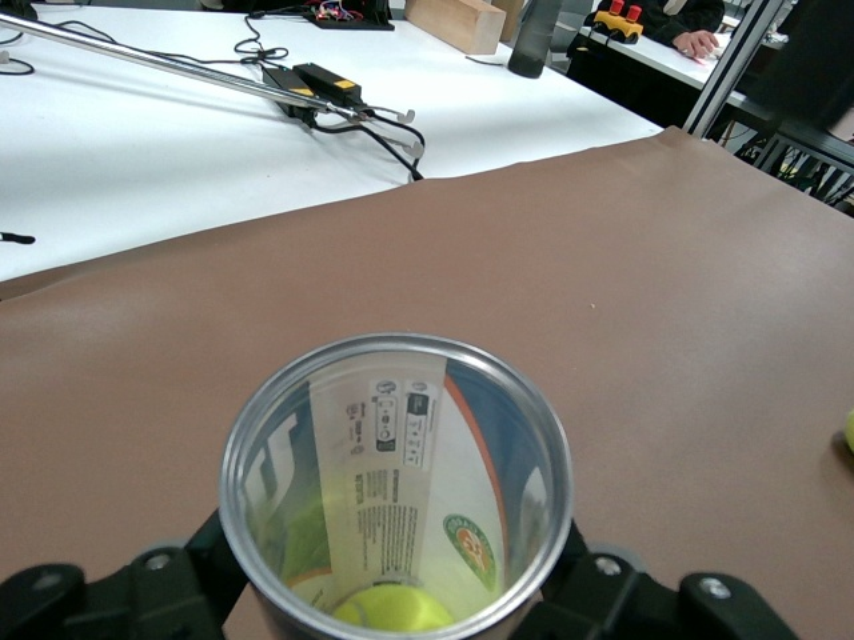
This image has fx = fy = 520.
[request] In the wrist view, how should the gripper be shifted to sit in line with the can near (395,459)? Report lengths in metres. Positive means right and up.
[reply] (-0.001, +0.021)
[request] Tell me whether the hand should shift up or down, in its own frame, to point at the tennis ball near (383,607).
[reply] down
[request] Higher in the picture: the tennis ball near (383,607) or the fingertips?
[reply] the fingertips
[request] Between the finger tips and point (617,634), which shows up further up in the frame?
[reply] the finger tips
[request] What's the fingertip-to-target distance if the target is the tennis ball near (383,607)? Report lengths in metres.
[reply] 0.034
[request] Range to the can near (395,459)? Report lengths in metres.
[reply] 0.160
